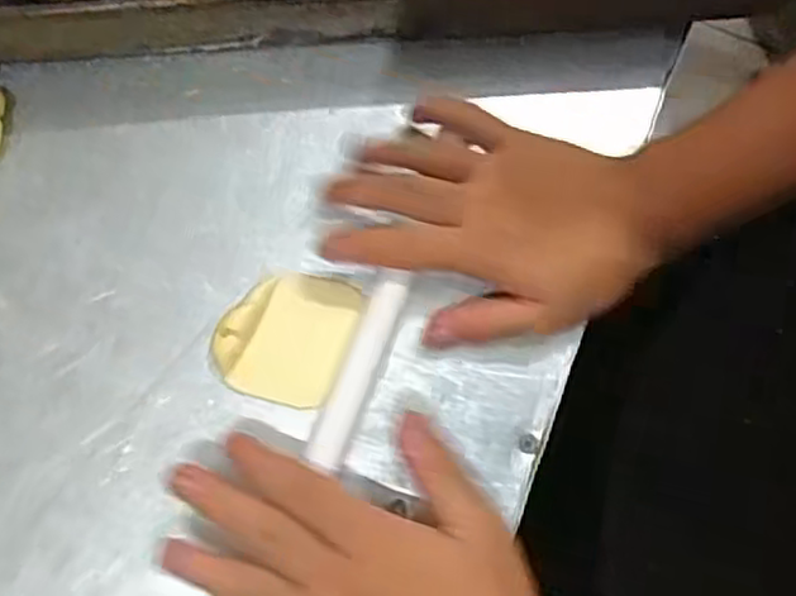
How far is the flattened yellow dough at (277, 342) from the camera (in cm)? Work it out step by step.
Opposite edges: (309, 275), (254, 398)
Real size ~ 6.7 cm
Size in the image = sqrt((309 - 254)**2 + (398 - 275)**2) = 135 px
Focal length ~ 830 px
Depth = focal length * real size / size in the image = 830 * 6.7 / 135 = 41.2 cm
